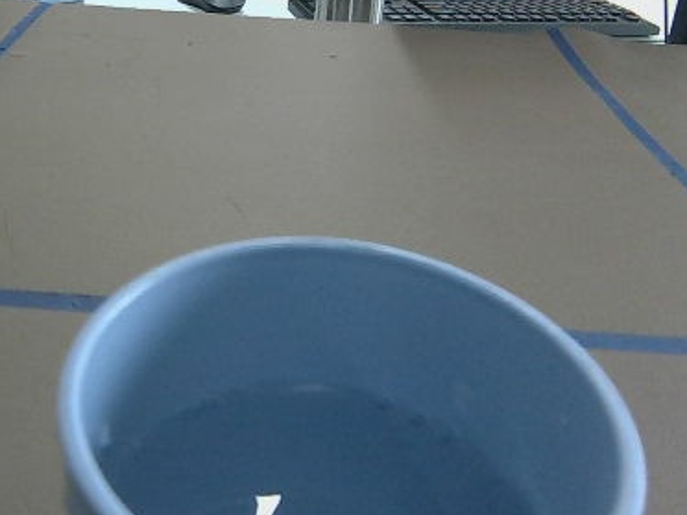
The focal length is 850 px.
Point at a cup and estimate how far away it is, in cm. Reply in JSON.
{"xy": [298, 416], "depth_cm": 16.3}
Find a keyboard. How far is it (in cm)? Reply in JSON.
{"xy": [506, 11], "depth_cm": 107.0}
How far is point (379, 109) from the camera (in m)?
0.515
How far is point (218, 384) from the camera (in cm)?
15.7
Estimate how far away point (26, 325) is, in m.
0.302
